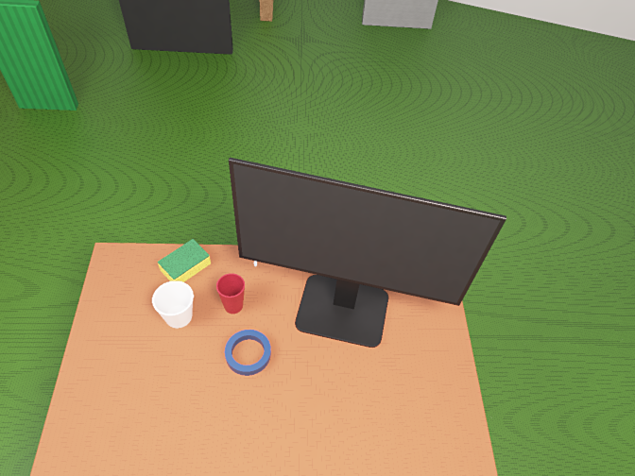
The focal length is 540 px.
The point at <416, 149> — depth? The point at <416, 149> sits 2.62 m from the camera.
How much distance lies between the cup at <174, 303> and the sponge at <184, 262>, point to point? The direct distance between the cup at <174, 303> and the sponge at <184, 262> works out to 0.11 m.
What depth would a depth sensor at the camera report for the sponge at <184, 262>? From where the picture was taken, the sponge at <184, 262> is about 1.39 m away.
